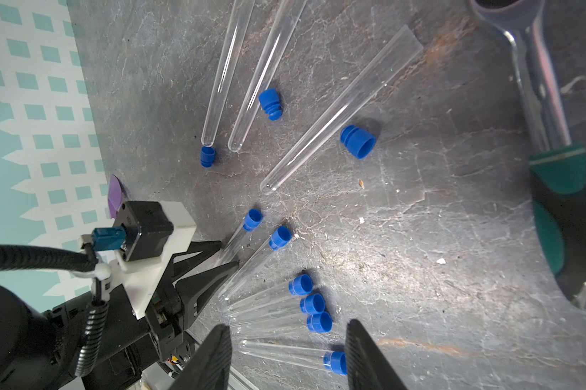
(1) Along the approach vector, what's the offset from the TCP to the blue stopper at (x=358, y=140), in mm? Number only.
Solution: 91
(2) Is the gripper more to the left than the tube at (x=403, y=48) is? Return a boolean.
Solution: true
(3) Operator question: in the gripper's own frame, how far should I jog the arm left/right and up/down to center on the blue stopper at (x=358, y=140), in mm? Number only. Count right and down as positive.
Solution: (45, -56)
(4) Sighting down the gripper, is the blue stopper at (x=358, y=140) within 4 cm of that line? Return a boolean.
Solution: false
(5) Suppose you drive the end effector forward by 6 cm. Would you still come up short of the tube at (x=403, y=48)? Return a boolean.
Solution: true
